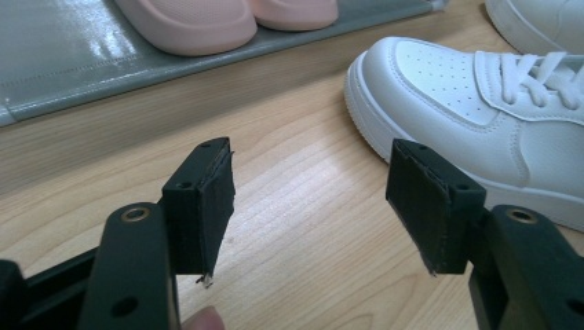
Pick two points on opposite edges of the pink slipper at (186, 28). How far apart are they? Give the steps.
Actual span ≈ 8.7 cm
Edges: (135, 28), (256, 28)
Apparent span = 256 - 135 = 121 px
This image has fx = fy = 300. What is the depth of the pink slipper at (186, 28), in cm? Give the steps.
Depth = focal length · actual span / apparent span = 300 · 8.7 / 121 = 21.6 cm
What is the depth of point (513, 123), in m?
0.18
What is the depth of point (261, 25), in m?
0.26
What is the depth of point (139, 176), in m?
0.17
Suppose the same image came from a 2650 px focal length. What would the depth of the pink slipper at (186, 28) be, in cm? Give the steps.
Depth = focal length · actual span / apparent span = 2650 · 8.7 / 121 = 190.5 cm
